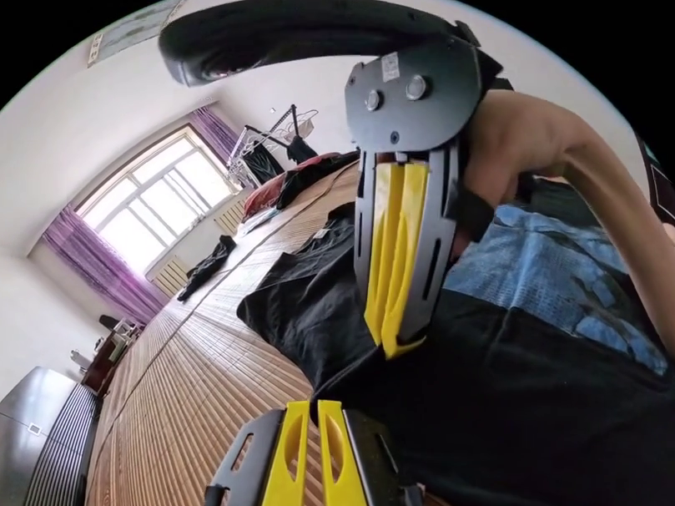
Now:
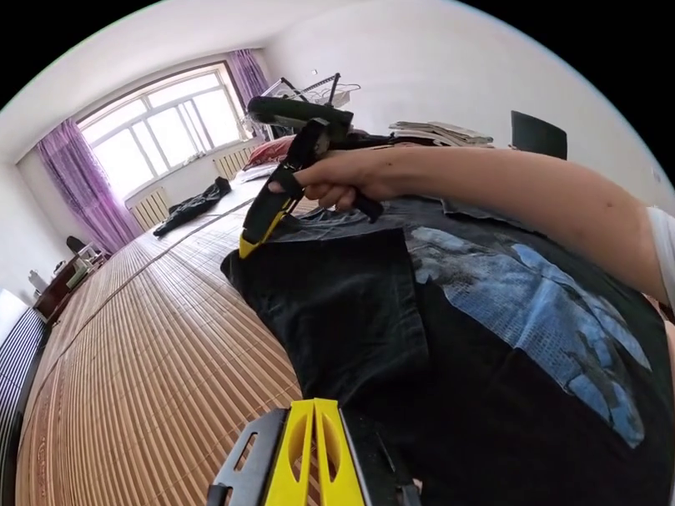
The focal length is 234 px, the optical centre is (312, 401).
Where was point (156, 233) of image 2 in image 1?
[180, 298]
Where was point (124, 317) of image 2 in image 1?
[166, 376]
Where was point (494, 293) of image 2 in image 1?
[480, 264]
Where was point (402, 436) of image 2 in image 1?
[409, 420]
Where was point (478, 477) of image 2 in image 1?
[496, 443]
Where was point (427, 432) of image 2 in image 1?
[434, 411]
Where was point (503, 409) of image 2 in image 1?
[510, 368]
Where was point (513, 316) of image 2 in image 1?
[503, 280]
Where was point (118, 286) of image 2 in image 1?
[157, 352]
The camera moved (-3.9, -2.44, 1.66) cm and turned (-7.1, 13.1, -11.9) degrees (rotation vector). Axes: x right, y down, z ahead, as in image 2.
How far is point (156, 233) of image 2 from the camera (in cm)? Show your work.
In image 1: (180, 298)
Lens distortion: too large to triangulate
Estimated depth ≈ 76.1 cm
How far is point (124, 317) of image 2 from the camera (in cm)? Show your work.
In image 1: (166, 376)
Lens distortion: too large to triangulate
Estimated depth ≈ 41.7 cm
